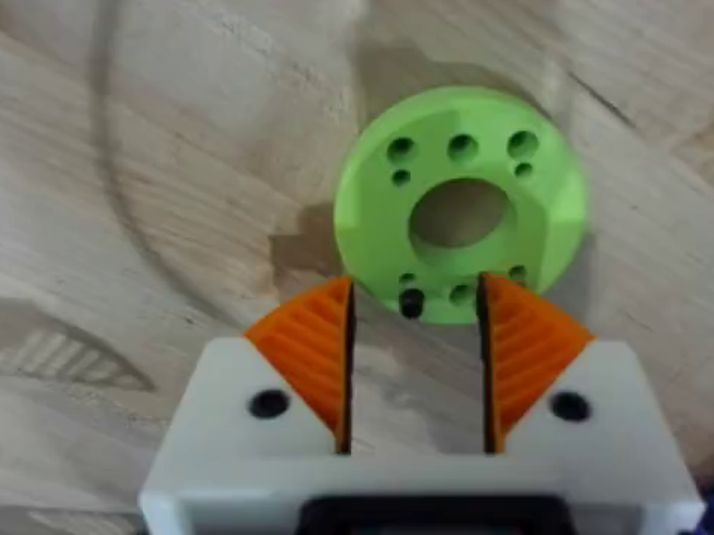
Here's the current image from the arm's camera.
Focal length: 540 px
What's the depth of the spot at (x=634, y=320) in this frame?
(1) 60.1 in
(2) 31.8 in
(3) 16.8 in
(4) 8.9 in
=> (4) 8.9 in
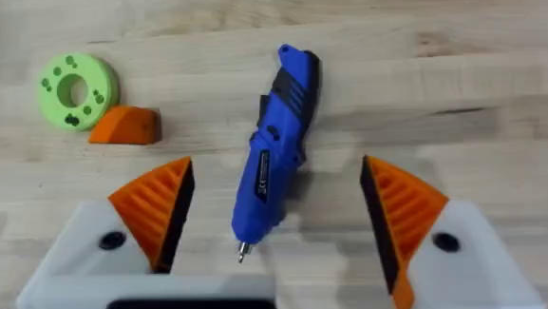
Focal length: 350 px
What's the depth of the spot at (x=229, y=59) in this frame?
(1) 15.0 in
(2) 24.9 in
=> (1) 15.0 in
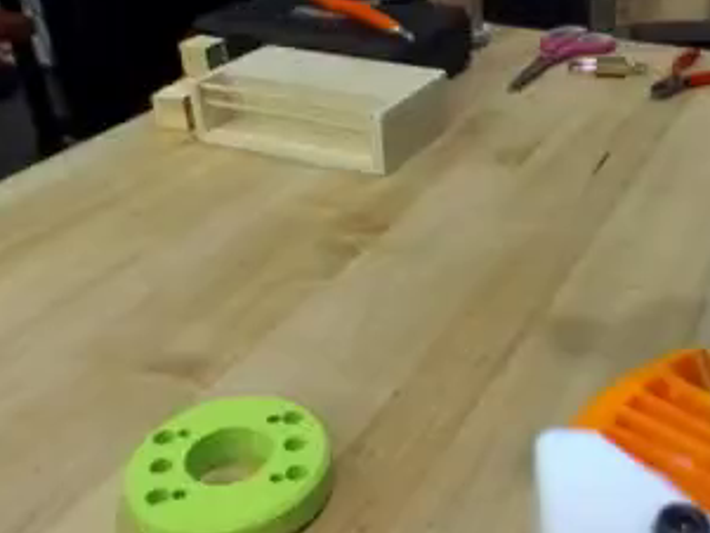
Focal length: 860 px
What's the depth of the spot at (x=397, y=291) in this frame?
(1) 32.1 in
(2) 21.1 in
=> (2) 21.1 in
